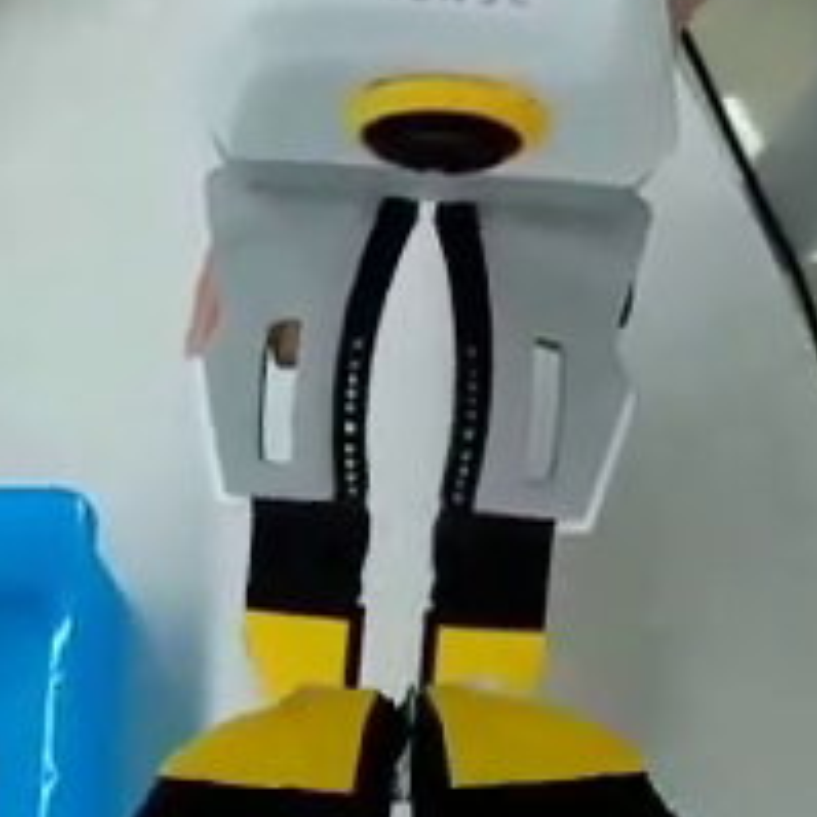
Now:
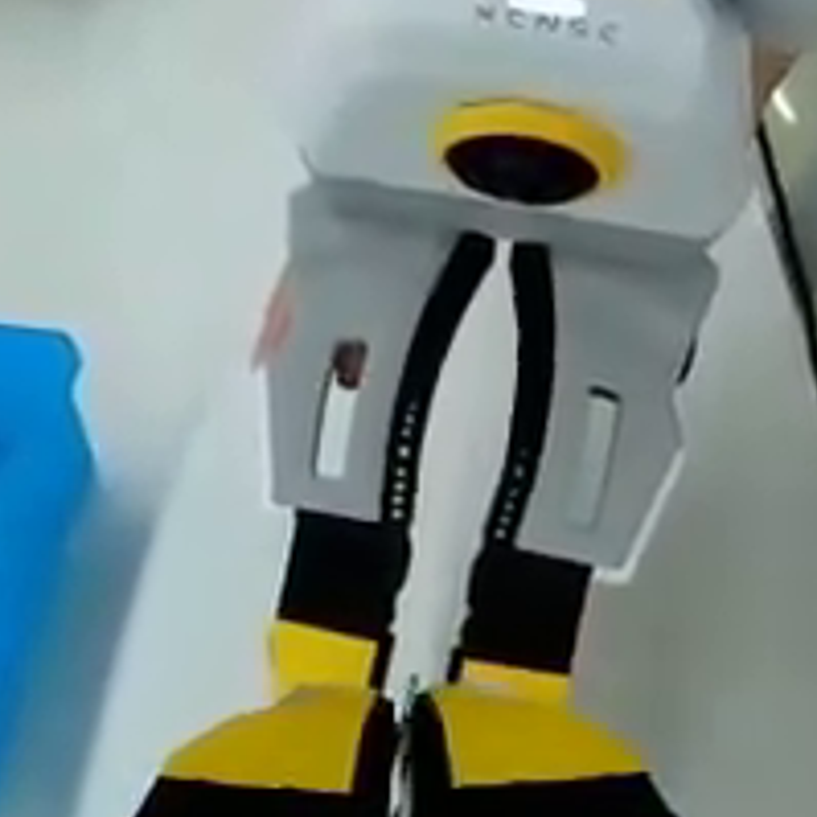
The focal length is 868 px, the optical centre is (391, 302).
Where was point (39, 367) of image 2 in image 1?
[49, 527]
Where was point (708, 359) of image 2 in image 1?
[718, 362]
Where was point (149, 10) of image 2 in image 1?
[51, 36]
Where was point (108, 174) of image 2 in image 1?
[51, 244]
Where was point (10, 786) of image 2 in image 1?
out of view
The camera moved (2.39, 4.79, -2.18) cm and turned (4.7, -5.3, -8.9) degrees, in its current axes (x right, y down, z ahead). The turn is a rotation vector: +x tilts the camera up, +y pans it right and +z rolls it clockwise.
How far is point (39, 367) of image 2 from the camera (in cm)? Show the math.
Match in image 1: (49, 527)
Lens distortion: too large to triangulate
Depth by eye ≈ 25.7 cm
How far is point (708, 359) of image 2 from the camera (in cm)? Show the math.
Match in image 1: (718, 362)
Lens distortion: too large to triangulate
Depth by eye ≈ 32.3 cm
